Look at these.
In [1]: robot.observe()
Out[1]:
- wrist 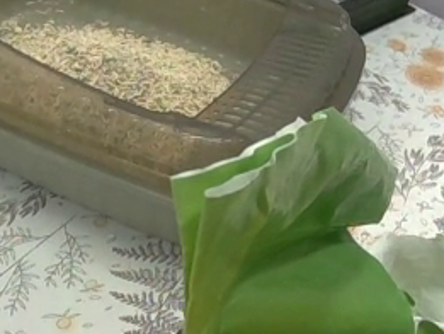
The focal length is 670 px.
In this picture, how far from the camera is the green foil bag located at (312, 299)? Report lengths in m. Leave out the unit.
0.170
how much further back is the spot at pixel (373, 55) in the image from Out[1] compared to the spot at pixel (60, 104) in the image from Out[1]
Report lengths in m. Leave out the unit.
0.256
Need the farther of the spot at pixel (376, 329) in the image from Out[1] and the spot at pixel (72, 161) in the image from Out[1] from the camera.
spot at pixel (72, 161) in the image from Out[1]
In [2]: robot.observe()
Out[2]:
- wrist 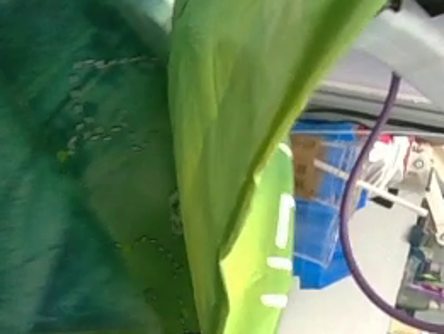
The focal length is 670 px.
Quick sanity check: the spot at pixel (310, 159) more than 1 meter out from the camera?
No
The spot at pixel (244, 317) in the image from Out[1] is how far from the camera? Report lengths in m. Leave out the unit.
0.156
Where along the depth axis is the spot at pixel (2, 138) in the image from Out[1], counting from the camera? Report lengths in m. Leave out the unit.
0.447
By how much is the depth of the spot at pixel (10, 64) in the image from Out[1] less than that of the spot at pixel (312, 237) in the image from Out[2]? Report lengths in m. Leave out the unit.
0.498
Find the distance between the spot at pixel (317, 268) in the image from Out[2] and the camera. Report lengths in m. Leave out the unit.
0.970
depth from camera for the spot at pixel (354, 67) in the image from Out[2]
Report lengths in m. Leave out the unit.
0.820
